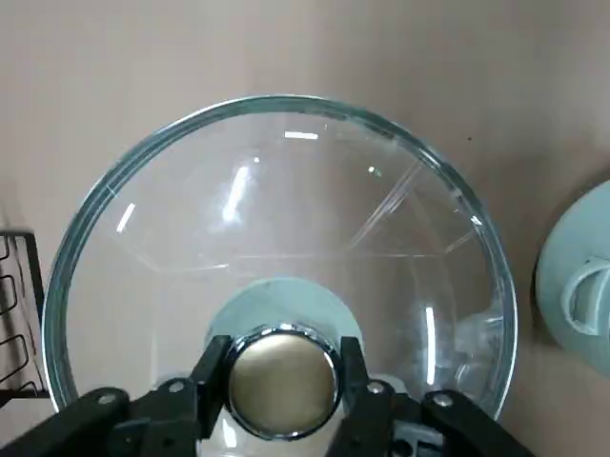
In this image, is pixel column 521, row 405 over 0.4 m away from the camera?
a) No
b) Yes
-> b
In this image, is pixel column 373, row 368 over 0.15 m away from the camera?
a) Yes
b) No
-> a
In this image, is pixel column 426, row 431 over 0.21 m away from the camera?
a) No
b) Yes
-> a
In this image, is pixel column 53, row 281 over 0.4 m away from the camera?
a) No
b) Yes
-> a
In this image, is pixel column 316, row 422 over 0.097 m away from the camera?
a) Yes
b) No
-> a
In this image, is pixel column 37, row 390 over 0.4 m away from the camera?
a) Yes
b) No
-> a
